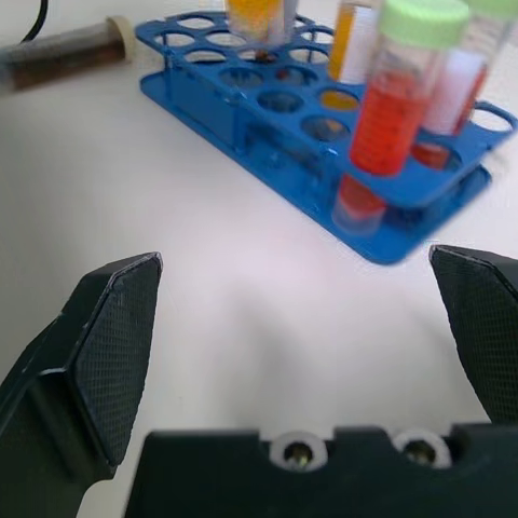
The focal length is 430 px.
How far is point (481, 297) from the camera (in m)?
0.08
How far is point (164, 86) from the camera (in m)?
0.32
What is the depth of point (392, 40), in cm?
16.5
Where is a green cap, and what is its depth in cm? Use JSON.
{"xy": [430, 24], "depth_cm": 15.4}
